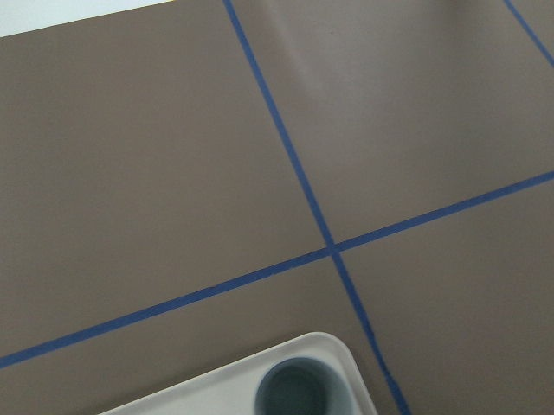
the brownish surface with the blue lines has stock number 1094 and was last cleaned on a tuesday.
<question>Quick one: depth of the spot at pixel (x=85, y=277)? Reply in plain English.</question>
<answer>Judging by eye, the spot at pixel (x=85, y=277) is 41.1 cm from the camera.</answer>
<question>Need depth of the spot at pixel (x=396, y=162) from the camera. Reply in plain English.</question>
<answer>The z-distance from the camera to the spot at pixel (x=396, y=162) is 48.0 cm.</answer>
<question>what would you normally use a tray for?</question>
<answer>it's used for holding or carrying things.</answer>
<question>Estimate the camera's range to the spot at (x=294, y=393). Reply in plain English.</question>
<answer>Relative to the camera, the spot at (x=294, y=393) sits at a depth of 38.1 cm.</answer>
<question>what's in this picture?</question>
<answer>a brownish surface with blue lines crossing on it, and part of a white tray-like thing with a dark grey object at the bottom.</answer>
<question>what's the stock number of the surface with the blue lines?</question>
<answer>1094</answer>
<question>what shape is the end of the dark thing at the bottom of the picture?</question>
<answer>round, like a circle</answer>
